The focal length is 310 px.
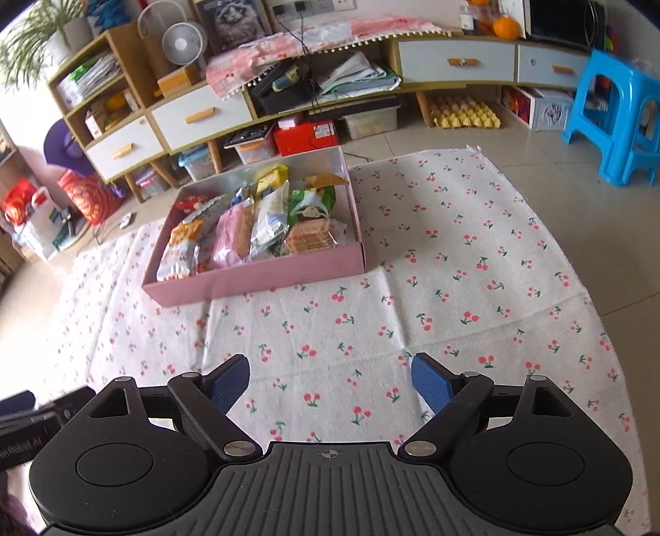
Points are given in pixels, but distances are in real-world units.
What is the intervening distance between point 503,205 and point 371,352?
23.7cm

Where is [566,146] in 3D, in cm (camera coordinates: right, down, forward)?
(94.6, -55.6, 87.9)

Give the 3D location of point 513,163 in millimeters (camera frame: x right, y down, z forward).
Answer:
(628, -420, 869)

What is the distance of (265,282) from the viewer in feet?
1.036

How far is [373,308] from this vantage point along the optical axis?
28.9 cm

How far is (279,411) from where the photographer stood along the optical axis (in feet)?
0.806

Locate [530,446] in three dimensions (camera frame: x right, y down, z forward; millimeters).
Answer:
(43, 35, 50)

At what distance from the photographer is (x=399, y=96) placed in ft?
3.420

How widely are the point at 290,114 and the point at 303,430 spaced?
3.596ft

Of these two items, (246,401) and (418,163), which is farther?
(418,163)

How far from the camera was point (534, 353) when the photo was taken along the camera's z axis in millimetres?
222

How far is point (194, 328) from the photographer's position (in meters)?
0.312

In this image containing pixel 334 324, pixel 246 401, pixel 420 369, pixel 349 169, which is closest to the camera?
pixel 420 369

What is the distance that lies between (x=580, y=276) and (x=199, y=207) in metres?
0.845

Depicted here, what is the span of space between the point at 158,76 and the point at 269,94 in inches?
19.00

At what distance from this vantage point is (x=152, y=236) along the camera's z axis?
443 mm

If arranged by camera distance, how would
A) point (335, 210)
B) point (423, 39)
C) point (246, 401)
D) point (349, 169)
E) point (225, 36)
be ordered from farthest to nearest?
point (225, 36) > point (423, 39) > point (349, 169) > point (335, 210) > point (246, 401)

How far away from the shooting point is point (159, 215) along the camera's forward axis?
44.22 inches

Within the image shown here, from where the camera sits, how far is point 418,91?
93.9 cm

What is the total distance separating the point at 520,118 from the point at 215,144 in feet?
4.232

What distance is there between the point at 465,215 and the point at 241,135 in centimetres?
100.2

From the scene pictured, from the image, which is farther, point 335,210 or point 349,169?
point 349,169

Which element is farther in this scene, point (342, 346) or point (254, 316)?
point (254, 316)
